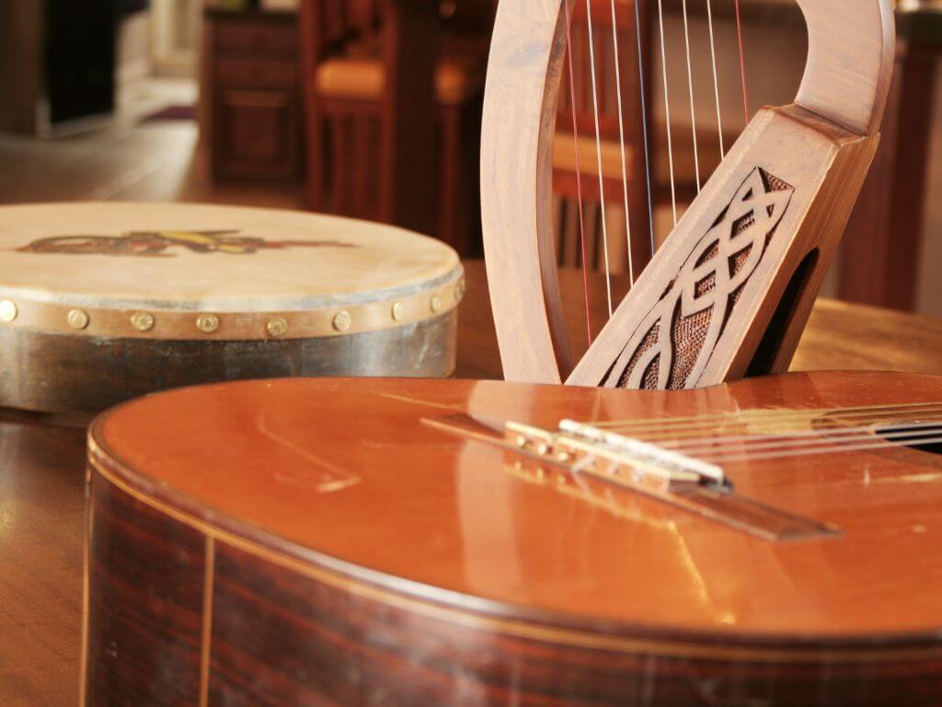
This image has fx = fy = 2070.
Operator: Where along the depth axis is the guitar bridge at x=634, y=471, counting from the camera (centimetres)? Round it. Write numbers in words.
Robot: seventy-nine centimetres
